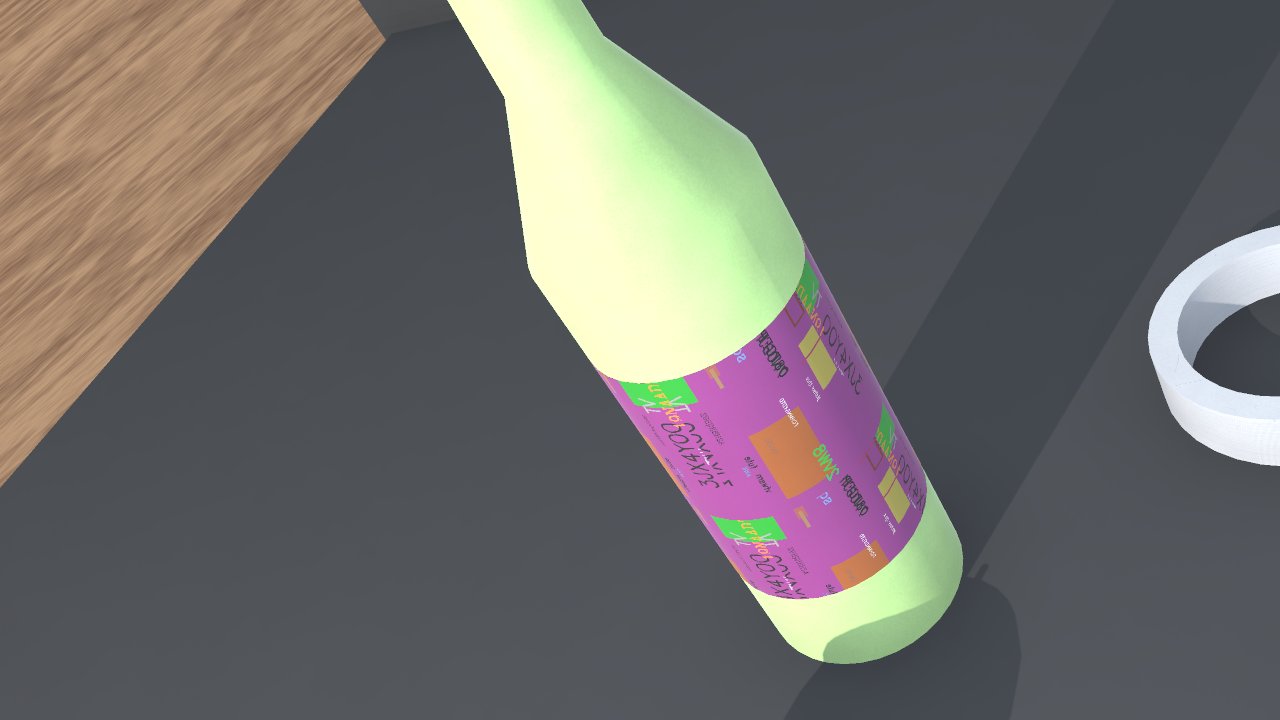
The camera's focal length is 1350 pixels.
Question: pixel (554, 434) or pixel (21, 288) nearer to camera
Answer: pixel (554, 434)

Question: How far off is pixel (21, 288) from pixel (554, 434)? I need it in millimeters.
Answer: approx. 1957 mm

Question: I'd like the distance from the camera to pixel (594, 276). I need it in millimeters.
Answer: approx. 373 mm

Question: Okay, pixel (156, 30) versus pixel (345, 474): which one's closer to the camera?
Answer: pixel (345, 474)

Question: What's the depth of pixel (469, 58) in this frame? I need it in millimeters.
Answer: approx. 1053 mm

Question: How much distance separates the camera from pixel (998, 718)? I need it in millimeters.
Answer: approx. 438 mm

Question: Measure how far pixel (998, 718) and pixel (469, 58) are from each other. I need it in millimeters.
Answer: approx. 751 mm

